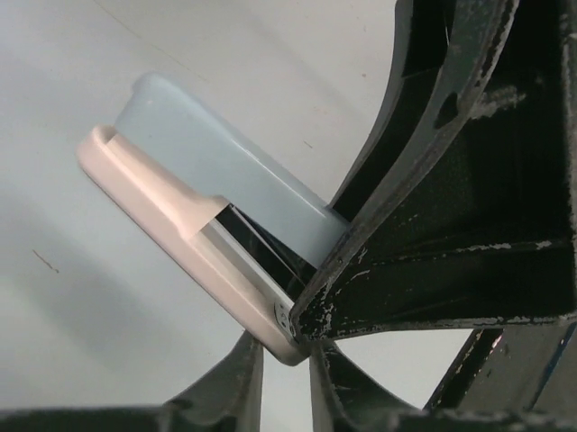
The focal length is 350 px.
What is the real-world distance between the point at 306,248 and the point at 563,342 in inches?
14.81

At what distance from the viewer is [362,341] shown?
1.021 ft

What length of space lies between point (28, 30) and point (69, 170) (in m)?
0.112

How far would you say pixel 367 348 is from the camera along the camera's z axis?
31.2 centimetres

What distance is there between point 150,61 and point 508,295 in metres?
0.297

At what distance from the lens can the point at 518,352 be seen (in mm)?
335

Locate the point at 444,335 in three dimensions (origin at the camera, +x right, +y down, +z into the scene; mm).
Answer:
(144, 109, 330)

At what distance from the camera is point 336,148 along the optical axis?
0.316m

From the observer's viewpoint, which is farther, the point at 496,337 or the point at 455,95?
the point at 496,337

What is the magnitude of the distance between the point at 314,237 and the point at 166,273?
206 millimetres

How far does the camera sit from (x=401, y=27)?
11.3 cm

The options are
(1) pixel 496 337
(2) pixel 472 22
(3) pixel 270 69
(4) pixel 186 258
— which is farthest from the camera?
(1) pixel 496 337

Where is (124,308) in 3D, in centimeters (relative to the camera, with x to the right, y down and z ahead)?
(-12.6, 6.8, 26.7)

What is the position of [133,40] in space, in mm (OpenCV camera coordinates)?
(-127, -144, 284)

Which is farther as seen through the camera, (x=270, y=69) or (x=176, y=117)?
(x=270, y=69)

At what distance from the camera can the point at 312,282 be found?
106 millimetres

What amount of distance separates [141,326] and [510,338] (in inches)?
13.01

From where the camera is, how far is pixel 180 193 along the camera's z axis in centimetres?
10.1

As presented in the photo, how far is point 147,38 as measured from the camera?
0.286 metres

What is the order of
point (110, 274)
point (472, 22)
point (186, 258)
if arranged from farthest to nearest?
point (110, 274) → point (186, 258) → point (472, 22)

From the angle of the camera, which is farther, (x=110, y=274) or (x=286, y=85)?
(x=286, y=85)

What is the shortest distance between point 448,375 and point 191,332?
0.775 ft

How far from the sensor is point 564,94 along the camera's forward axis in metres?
0.077
